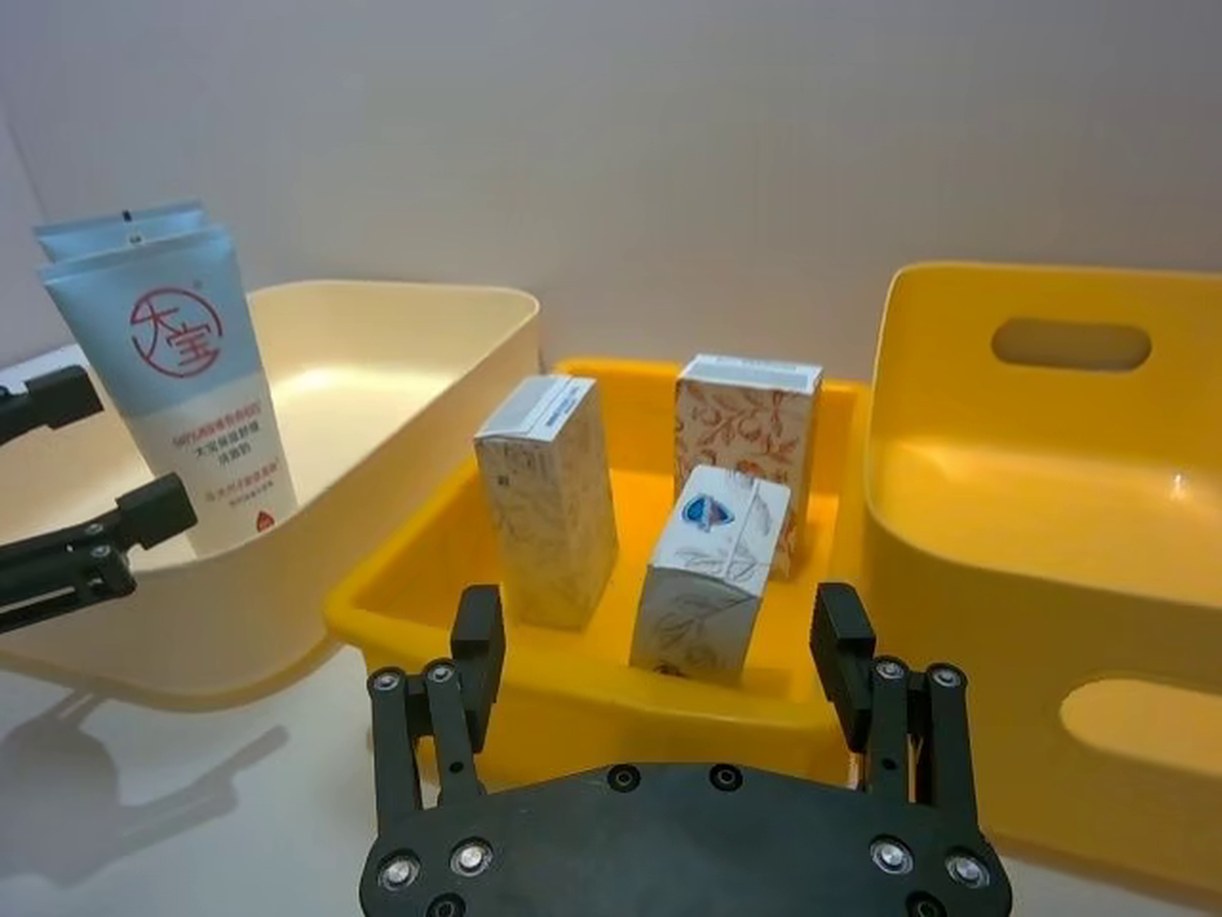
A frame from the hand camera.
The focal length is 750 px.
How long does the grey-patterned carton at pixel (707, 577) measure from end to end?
7.1 cm

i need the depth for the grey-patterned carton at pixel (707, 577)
21.5 cm

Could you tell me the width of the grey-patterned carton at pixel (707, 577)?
3.3 cm

